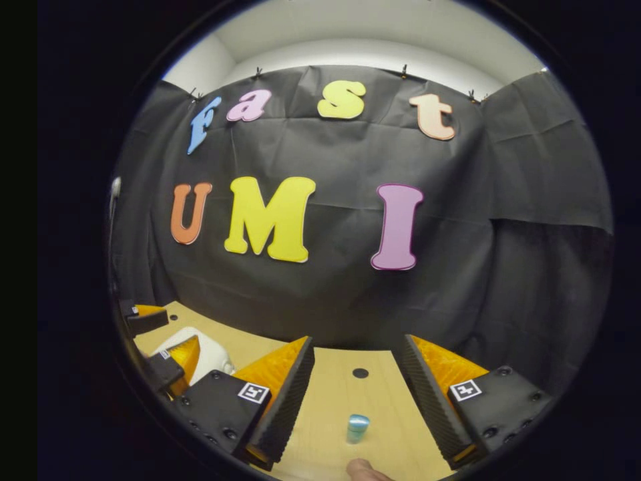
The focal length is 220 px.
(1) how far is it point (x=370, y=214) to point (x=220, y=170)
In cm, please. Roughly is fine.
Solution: around 69cm
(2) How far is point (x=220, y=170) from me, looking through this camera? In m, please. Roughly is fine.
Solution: around 0.87m
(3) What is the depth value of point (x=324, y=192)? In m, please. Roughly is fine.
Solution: around 0.77m
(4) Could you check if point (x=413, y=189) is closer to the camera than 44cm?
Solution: no
